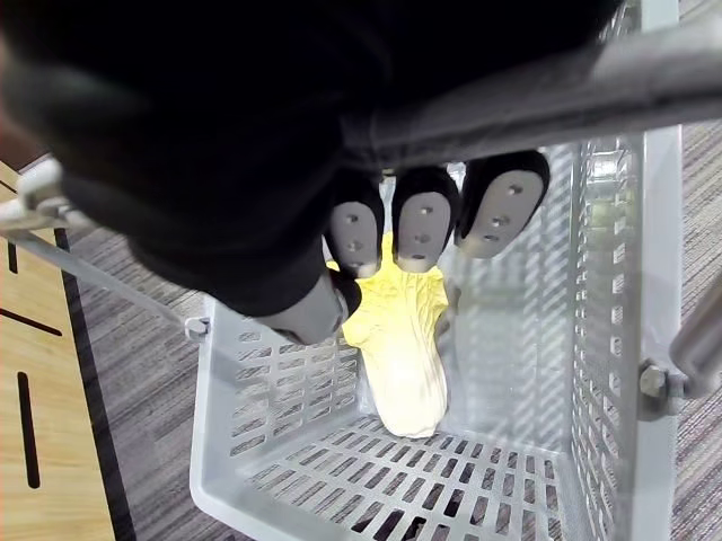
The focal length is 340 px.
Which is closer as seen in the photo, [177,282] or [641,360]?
[177,282]

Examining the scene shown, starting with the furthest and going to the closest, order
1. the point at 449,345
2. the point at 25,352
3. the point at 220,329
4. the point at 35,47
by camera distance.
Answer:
the point at 25,352, the point at 449,345, the point at 220,329, the point at 35,47

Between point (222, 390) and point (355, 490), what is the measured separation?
117 millimetres

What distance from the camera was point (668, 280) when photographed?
113 mm

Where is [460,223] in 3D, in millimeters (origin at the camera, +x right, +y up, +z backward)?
(31, 17, -97)

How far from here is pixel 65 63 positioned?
3.9cm

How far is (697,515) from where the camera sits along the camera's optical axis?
1.495ft

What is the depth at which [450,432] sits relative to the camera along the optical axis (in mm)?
316

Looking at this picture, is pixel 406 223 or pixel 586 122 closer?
pixel 586 122

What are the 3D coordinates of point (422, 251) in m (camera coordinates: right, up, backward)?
(0.022, 0.010, -0.104)

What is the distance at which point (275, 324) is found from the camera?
92 mm

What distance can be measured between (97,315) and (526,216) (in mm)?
1050

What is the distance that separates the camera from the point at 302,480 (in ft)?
0.81

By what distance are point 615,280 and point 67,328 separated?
1094mm

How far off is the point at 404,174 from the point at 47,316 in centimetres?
105.5

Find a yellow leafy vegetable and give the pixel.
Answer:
[402,349]

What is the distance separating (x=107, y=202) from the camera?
0.05 m

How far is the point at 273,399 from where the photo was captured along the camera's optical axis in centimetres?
27.5
